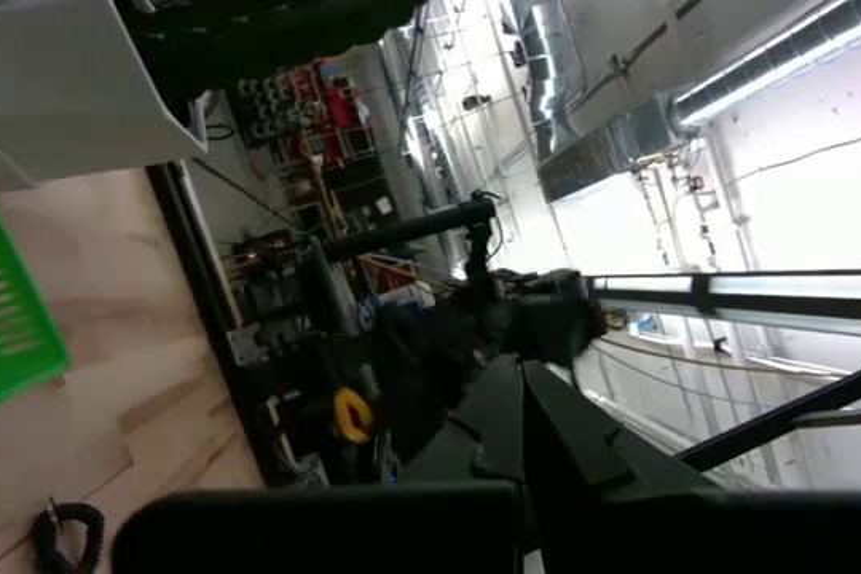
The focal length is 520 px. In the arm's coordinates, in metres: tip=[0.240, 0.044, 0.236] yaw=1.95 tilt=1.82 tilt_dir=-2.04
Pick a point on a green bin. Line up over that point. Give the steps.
Green bin: at (15, 349)
Where the gripper would land: left of the picture
Offset right in the picture ≈ -0.149 m (measured parallel to the ground, though from here the point appears right of the landing spot)
Offset up in the picture ≈ 0.163 m
Picture right, in the arm's axes = (cos(yaw), sin(yaw)) = (cos(1.95), sin(1.95)) = (-0.370, 0.929)
Picture up, in the arm's axes = (-sin(yaw), cos(yaw)) = (-0.929, -0.370)
Move = offset right * picture right + offset up * picture up = -0.149 * (-0.370, 0.929) + 0.163 * (-0.929, -0.370) = (-0.096, -0.199) m
Goal = tip + move = (0.240, 0.044) + (-0.096, -0.199) = (0.144, -0.155) m
Distance to move = sqrt((-0.096)^2 + (-0.199)^2) = 0.221 m
Already lined up (within 0.02 m)? 0.221 >= 0.02, so no
